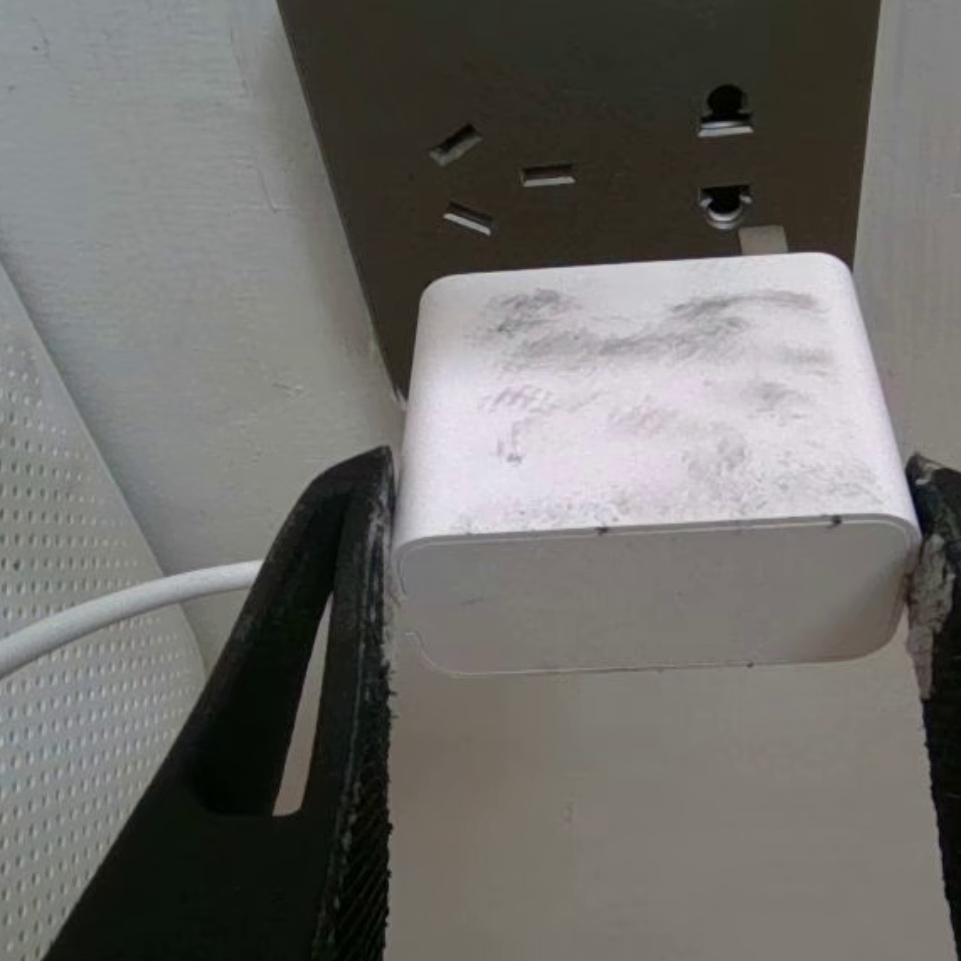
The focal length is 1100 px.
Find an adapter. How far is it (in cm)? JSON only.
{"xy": [652, 458], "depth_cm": 11.9}
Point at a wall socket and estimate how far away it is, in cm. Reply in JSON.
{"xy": [588, 155], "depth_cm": 17.4}
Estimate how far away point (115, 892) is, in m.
0.081
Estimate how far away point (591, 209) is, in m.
0.181
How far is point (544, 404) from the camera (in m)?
0.125
